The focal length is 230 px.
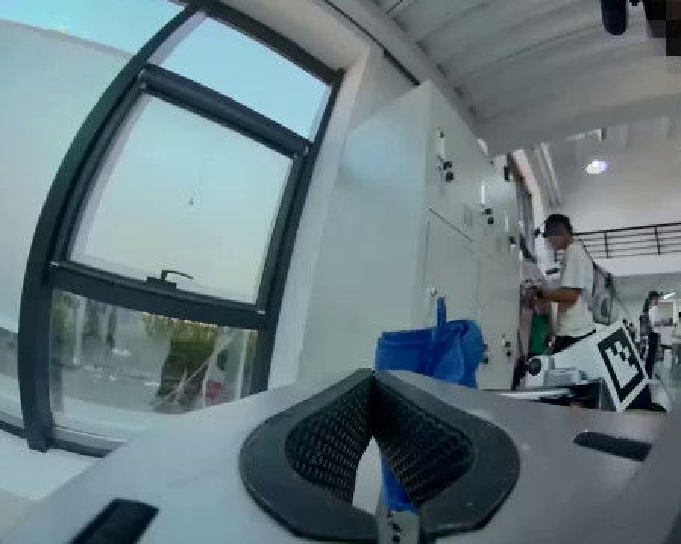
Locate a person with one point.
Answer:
[571,290]

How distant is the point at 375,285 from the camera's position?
0.535 m

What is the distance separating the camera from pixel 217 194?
2.966ft

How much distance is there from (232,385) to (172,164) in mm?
1015

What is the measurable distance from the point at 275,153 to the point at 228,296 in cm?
70.9

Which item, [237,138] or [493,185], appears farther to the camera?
[237,138]

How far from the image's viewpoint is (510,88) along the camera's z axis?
1.105 metres

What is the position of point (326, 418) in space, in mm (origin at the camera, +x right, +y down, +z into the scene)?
(-6, 52, 75)

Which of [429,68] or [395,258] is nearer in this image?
[395,258]

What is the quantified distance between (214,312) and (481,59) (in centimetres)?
213.3

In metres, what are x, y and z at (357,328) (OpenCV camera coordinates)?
(0.040, 0.139, 0.556)

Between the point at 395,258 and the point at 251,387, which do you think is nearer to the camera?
the point at 395,258

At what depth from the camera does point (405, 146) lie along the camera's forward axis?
55.1cm

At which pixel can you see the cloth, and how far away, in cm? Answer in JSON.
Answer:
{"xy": [429, 355], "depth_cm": 13.9}

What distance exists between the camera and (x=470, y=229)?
58.6cm

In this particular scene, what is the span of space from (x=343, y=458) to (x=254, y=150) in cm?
118.3

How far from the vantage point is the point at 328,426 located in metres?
0.075

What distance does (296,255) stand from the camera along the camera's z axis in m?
0.979

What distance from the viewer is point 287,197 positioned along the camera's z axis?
1.032 metres
